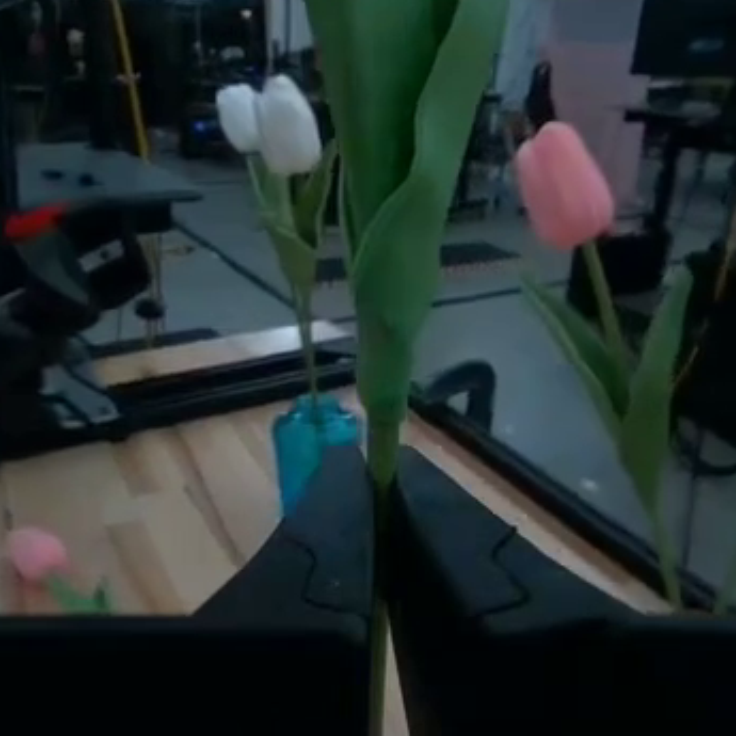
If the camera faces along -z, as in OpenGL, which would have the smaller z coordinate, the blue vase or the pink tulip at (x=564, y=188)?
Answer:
the blue vase
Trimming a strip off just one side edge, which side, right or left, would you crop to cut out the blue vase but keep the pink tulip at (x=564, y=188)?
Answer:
left
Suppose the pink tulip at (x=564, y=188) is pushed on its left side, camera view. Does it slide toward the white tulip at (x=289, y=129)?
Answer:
no
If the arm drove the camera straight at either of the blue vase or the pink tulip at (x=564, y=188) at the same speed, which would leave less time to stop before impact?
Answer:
the pink tulip
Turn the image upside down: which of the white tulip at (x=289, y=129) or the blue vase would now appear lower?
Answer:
the white tulip
